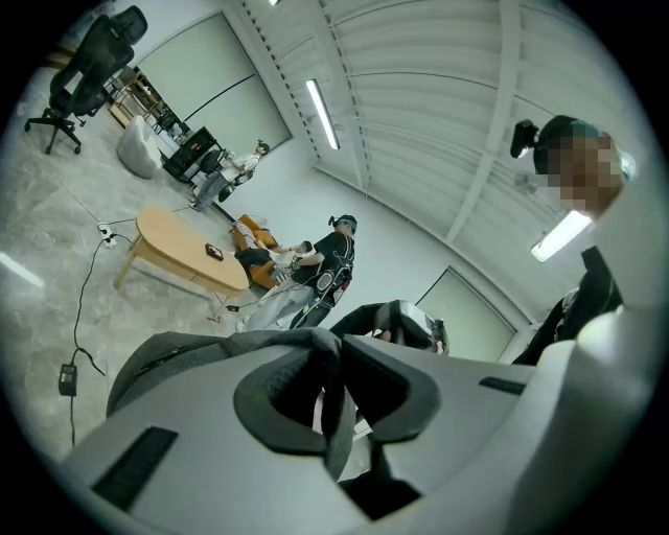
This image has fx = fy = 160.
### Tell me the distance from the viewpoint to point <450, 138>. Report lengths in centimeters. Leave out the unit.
108.5

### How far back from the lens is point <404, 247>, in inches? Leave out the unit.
90.6

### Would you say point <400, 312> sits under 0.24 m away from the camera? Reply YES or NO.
YES

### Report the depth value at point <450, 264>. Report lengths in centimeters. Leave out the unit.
197.9

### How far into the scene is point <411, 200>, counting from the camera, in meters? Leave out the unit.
2.258

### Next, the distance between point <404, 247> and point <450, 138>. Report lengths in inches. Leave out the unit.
61.5

